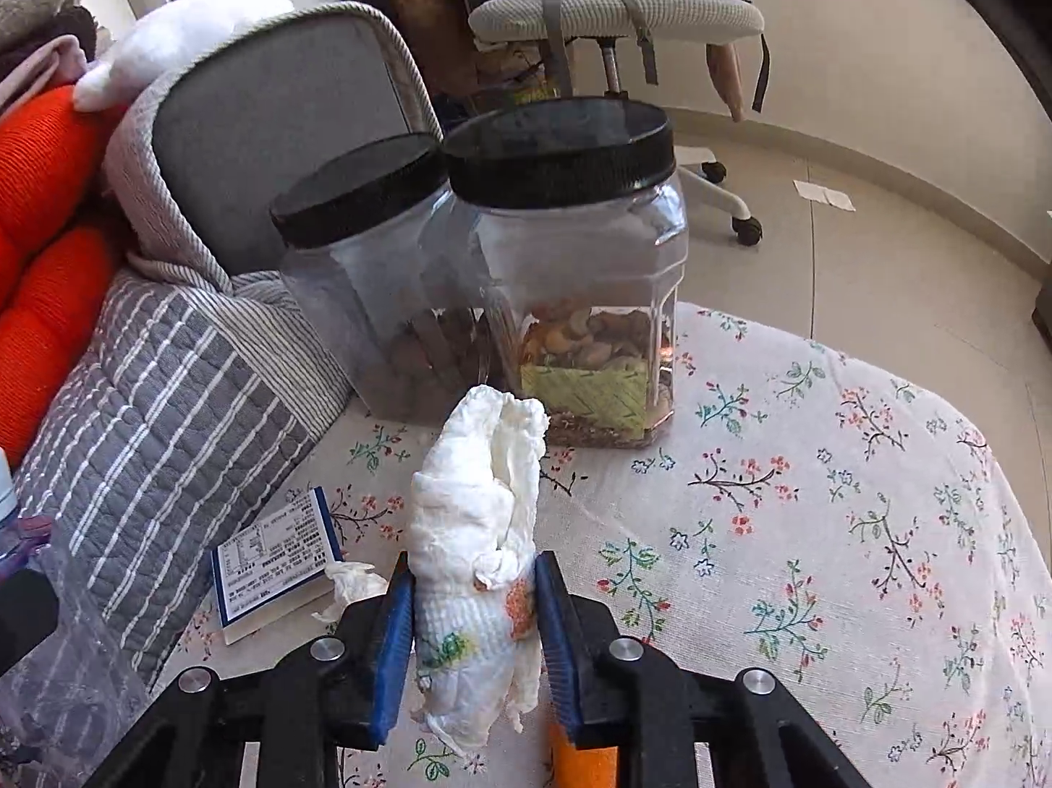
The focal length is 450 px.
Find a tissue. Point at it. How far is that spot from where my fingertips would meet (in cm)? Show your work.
Where the fingertips would meet: pixel (484, 579), depth ~ 12.9 cm
Tissue: pixel (477, 481), depth ~ 10.6 cm
Ahead = object depth - fingertip depth = 10.6 - 12.9 = -2.3 cm
Right of the fingertips ~ -0.2 cm
Down from the fingertips ~ -3.1 cm
Straight-line distance = sqrt(ahead**2 + right**2 + down**2) = sqrt((-2.3)**2 + (-0.2)**2 + (-3.1)**2) = 3.9 cm
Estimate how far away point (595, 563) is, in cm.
20.4
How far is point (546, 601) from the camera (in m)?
0.098
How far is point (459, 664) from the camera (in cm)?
9.7
